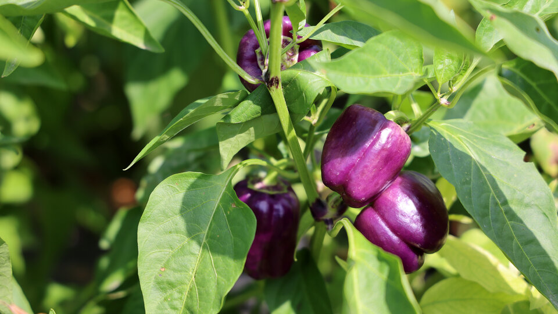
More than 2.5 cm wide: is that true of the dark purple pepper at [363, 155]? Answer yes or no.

yes

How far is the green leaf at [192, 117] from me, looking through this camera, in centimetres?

It's 53.2 cm away.

